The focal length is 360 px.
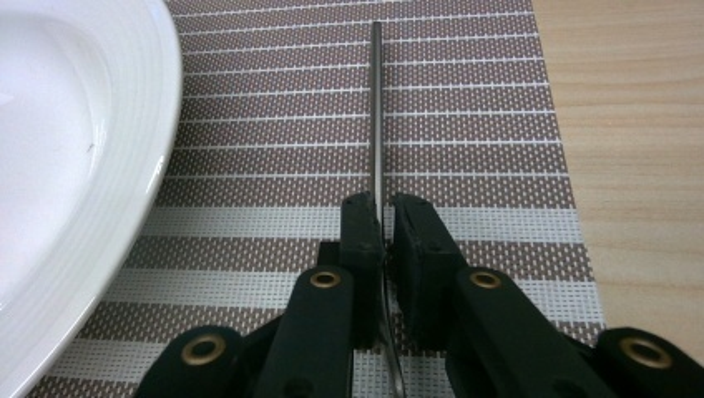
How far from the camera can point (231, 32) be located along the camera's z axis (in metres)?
0.166

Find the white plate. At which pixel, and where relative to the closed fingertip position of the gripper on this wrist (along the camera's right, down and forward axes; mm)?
(75, 166), offset (-112, -19, 22)

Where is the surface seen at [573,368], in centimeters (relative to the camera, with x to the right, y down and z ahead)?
(3.0, 2.3, 4.9)

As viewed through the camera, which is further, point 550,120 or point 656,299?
point 550,120

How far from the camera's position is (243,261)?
0.118 meters

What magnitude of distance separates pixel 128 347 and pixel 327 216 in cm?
7.4

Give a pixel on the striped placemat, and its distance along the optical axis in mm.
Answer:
[465,125], 130 mm

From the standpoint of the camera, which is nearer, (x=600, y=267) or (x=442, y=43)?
(x=600, y=267)

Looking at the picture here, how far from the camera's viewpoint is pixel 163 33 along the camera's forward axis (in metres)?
0.116

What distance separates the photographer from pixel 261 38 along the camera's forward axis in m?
0.162

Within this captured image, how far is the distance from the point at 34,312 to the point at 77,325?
19 mm

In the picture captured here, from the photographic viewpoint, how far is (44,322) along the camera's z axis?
0.083m

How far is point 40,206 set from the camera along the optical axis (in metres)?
0.129

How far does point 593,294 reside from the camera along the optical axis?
0.102 m

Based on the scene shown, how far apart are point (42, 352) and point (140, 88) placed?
0.076 meters

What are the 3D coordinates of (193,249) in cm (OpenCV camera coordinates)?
(-5.4, 1.7, 12.2)

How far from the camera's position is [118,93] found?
117 millimetres
